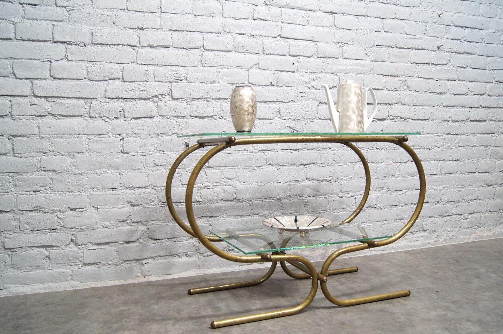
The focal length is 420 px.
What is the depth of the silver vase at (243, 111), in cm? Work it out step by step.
Edge pixels: (243, 85), (243, 132)
Actual span ≈ 16.8 cm
Span in the image = 132 − 85 = 47 px
Distance = focal length × actual span ÷ span in the image = 420 × 16.8 ÷ 47 = 150.1 cm
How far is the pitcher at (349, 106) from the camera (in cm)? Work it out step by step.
Edge pixels: (327, 106), (377, 106)
Actual span ≈ 19.7 cm
Span in the image = 377 − 327 = 50 px
Distance = focal length × actual span ÷ span in the image = 420 × 19.7 ÷ 50 = 165.5 cm
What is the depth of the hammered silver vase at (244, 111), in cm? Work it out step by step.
Edge pixels: (243, 85), (243, 132)
Actual span ≈ 16.8 cm
Span in the image = 132 − 85 = 47 px
Distance = focal length × actual span ÷ span in the image = 420 × 16.8 ÷ 47 = 150.1 cm
